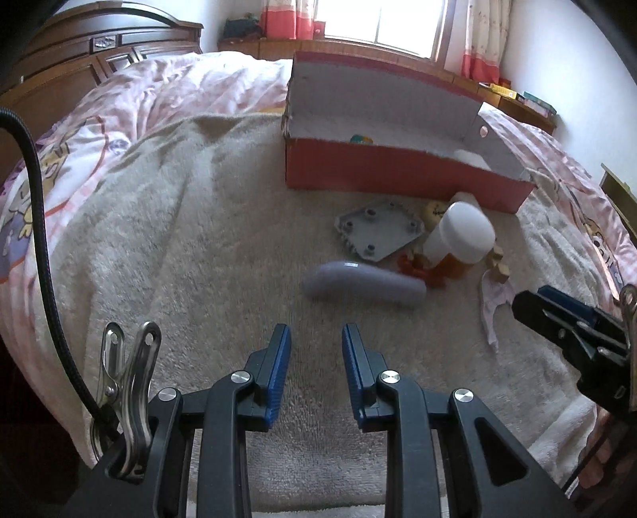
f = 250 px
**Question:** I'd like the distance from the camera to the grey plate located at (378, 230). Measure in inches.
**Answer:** 7 in

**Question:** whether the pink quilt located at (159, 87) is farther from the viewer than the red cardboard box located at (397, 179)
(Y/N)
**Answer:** Y

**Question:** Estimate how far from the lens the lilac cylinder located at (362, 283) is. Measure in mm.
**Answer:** 135 mm

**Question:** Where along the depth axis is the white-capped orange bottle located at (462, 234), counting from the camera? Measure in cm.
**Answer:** 13 cm

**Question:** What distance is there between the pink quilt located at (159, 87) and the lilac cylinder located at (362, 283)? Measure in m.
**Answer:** 0.65 m

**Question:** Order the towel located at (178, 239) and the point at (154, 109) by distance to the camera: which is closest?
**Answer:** The towel located at (178, 239)

